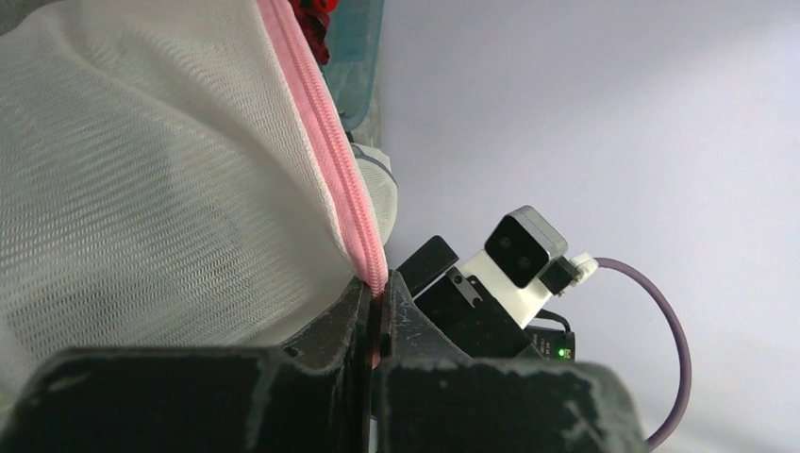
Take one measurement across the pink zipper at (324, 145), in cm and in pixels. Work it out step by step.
True size ≈ 1.1 cm
Edges: (313, 149), (345, 138)
Size in pixels = √((345 - 313)² + (149 - 138)²) = 34 px
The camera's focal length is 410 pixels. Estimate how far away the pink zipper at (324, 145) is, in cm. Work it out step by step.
Distance from the camera = focal length × true size / size in pixels = 410 × 1.1 / 34 = 13.3 cm
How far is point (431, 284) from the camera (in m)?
0.283
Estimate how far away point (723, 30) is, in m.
0.589
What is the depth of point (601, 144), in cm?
67.0
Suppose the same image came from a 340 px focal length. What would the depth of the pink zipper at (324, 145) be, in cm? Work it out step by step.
Distance from the camera = focal length × true size / size in pixels = 340 × 1.1 / 34 = 11.0 cm
